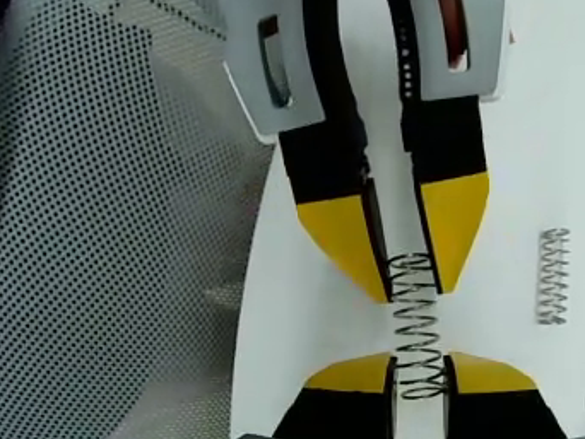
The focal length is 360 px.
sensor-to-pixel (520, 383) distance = 2.8 inches
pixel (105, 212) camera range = 7.9 inches
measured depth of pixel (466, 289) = 6.6 inches
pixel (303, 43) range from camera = 3.5 inches
